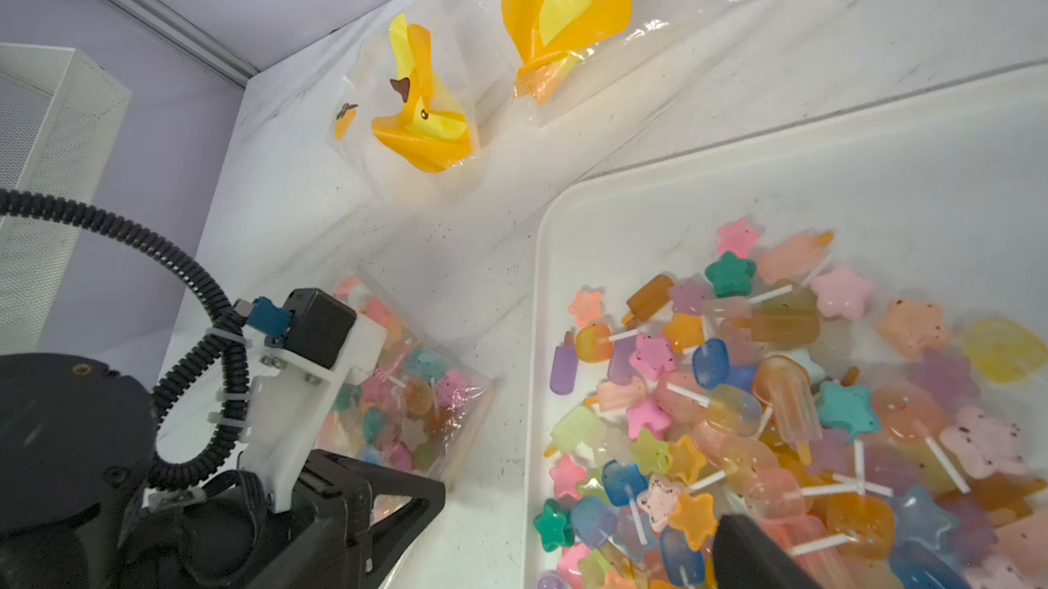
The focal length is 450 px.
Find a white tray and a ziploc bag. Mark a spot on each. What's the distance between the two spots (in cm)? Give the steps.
White tray: at (979, 185), depth ≈ 19.5 cm
Ziploc bag: at (404, 118), depth ≈ 35.6 cm
Difference in the image plane ≈ 30.1 cm
Depth difference = 35.6 - 19.5 = 16.1 cm
Distance = sqrt(difference in the image plane^2 + depth difference^2) = sqrt(30.1^2 + 16.1^2) = 34.1 cm
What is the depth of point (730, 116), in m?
0.267
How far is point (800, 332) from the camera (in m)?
0.206
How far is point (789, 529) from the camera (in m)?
0.183
